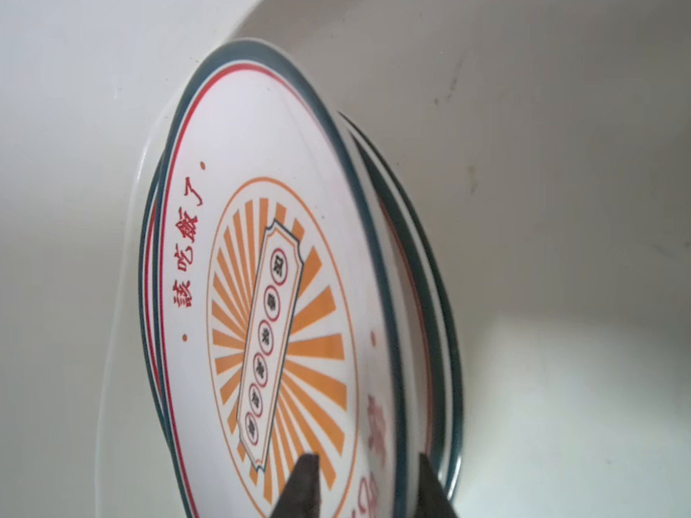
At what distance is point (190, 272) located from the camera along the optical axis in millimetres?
193

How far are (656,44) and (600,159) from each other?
0.025 metres

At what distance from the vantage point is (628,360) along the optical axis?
9.9 centimetres

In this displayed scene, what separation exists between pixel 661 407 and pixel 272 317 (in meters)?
0.111

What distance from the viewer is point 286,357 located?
14.6cm

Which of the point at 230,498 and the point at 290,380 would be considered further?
the point at 230,498

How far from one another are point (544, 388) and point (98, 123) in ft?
0.702

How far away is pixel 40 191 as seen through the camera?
21.2 cm

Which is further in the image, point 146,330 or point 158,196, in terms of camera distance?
point 146,330

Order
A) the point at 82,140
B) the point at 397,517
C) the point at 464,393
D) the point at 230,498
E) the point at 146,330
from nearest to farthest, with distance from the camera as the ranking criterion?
the point at 397,517 → the point at 464,393 → the point at 230,498 → the point at 82,140 → the point at 146,330

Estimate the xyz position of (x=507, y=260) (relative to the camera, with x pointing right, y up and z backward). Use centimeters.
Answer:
(4.5, 0.0, -11.6)

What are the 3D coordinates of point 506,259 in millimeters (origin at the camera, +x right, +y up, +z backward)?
(45, 0, -116)

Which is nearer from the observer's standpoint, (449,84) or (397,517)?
(397,517)

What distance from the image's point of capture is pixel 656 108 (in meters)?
0.088

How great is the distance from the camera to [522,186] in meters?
0.110

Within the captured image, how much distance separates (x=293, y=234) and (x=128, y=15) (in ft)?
0.334

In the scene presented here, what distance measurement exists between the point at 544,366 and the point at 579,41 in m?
0.077

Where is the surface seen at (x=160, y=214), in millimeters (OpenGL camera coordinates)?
(-86, 20, -201)

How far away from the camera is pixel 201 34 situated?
163 mm

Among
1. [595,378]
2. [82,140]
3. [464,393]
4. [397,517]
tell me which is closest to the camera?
[397,517]

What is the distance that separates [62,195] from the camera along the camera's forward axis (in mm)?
219

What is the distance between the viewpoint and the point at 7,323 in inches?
8.19
